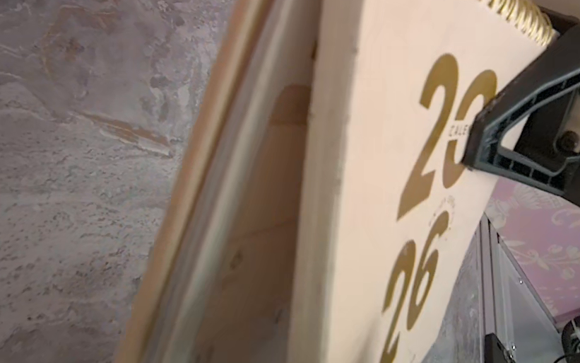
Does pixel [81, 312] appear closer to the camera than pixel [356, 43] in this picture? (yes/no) no
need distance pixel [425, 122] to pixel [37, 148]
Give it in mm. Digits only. 200
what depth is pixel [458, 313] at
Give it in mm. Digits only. 508
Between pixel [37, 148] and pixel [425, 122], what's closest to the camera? pixel [425, 122]
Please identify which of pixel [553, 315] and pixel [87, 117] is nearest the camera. pixel [87, 117]
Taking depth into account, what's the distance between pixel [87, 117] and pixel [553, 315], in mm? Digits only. 802
